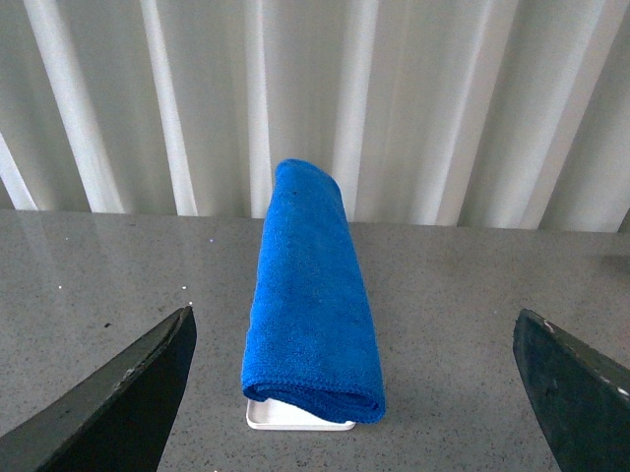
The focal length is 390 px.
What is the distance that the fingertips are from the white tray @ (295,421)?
The gap is 31.4 cm.
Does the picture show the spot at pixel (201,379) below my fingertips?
Yes.
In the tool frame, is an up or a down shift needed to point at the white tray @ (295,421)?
It's down.
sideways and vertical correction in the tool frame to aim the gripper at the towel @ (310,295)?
It's 1.2 cm left and 13.5 cm down.
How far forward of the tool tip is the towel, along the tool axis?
Approx. 18.7 cm.
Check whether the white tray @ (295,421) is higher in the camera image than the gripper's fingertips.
No.
